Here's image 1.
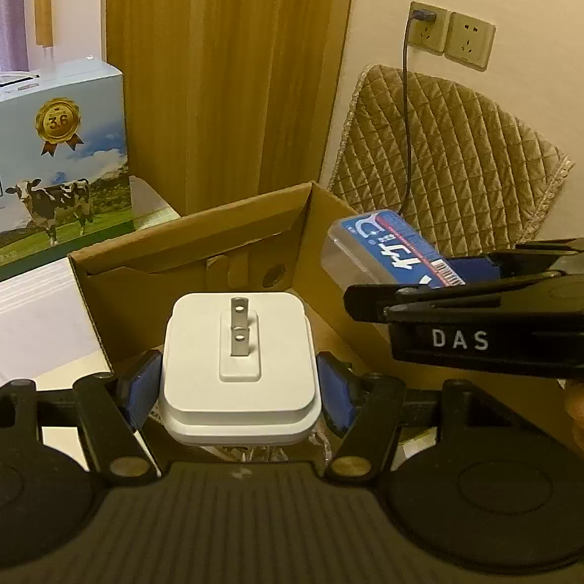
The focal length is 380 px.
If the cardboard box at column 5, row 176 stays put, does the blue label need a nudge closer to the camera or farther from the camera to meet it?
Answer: Farther.
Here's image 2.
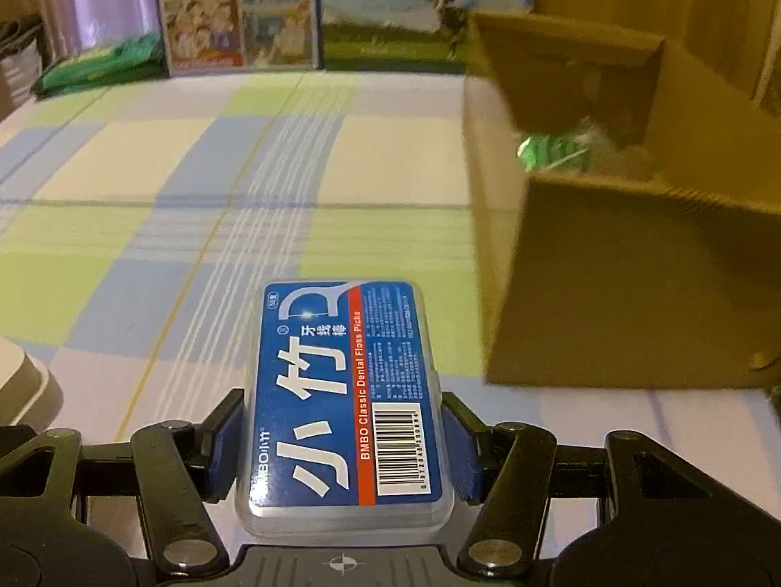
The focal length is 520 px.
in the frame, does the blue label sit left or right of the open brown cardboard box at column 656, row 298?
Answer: Left.
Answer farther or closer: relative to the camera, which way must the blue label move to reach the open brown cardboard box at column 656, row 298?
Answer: Farther.
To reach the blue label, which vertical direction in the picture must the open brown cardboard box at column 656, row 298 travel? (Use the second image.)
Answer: Down.
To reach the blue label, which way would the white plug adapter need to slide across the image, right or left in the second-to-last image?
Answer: Right.
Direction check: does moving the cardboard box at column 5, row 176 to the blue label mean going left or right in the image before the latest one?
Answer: Right.
